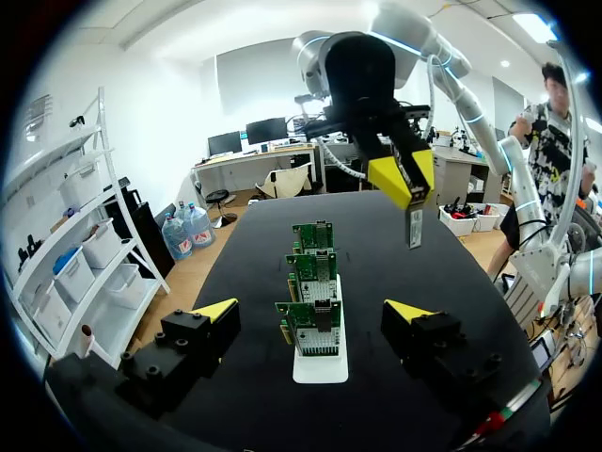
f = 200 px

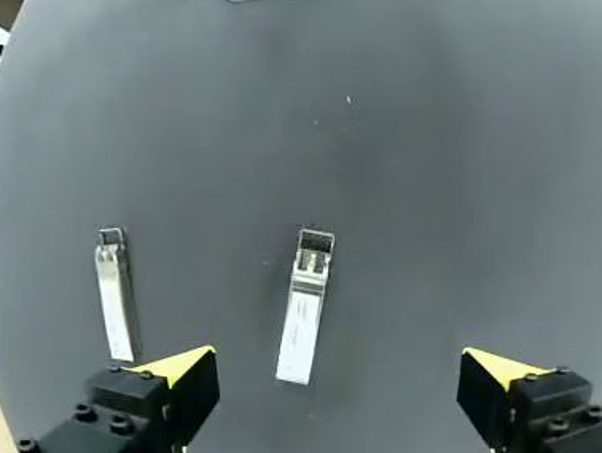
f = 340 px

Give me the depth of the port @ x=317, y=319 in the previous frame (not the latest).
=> Maybe 0.18 m.
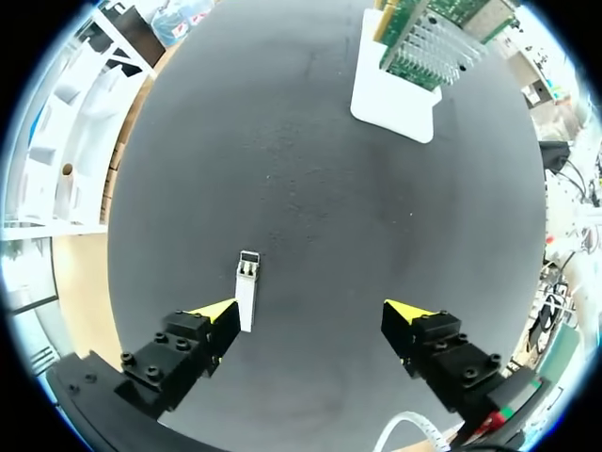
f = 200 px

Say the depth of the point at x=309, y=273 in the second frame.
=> That's 0.13 m.
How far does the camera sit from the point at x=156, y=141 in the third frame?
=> Close to 0.13 m.
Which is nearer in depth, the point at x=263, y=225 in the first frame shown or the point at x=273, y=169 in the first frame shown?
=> The point at x=263, y=225 in the first frame shown, by the look of it.
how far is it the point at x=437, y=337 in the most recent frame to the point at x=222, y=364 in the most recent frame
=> They're about 0.18 m apart.
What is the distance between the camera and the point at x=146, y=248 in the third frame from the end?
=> I'd estimate 1.31 m.
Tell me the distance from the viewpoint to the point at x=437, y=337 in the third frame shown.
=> Looks like 0.06 m.
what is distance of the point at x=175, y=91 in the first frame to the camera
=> Estimated at 1.77 m.
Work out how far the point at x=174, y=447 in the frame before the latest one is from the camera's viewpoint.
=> Approximately 0.08 m.
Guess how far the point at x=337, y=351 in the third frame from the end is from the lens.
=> I'd estimate 0.23 m.
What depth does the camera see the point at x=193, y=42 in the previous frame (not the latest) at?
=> The depth is 0.15 m.
